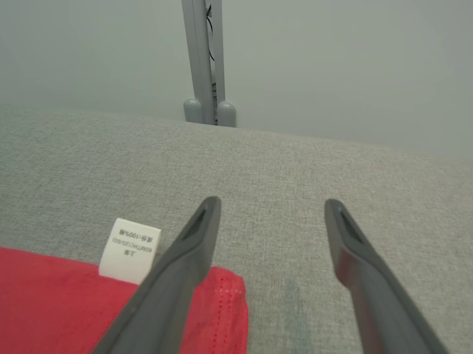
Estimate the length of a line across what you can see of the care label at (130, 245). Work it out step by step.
Physical span ≈ 3.0 cm
Edge pixels: (121, 279), (137, 223)
Span in pixels = √((137 - 121)² + (279 - 223)²) = 58 px
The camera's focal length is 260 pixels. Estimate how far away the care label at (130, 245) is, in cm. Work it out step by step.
Depth = focal length · physical span / span in pixels = 260 · 3.0 / 58 = 13.4 cm
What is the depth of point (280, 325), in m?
0.137
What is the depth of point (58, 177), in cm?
19.6
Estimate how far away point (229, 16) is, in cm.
43.1
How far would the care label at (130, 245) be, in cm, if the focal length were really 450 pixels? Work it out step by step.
Depth = focal length · physical span / span in pixels = 450 · 3.0 / 58 = 23.3 cm
